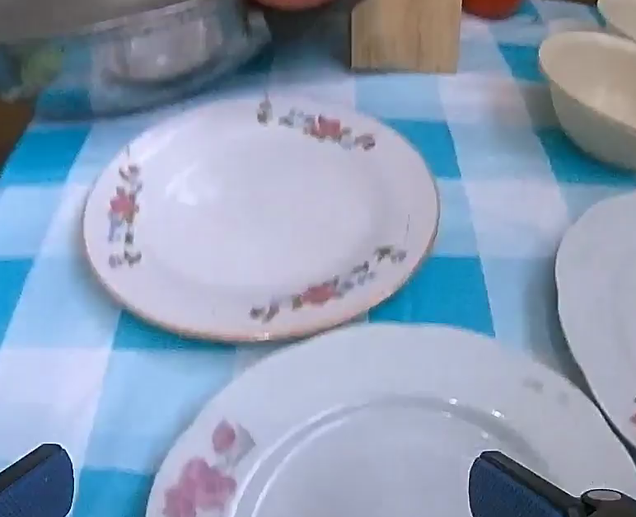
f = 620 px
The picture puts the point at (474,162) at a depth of 350 mm.
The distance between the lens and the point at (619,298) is 284 mm.
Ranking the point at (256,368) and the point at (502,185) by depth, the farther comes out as the point at (502,185).
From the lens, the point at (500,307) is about 283 mm away.
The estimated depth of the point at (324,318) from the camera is 258 mm.
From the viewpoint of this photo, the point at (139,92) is 358 mm away.
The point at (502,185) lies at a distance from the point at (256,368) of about 182 mm.
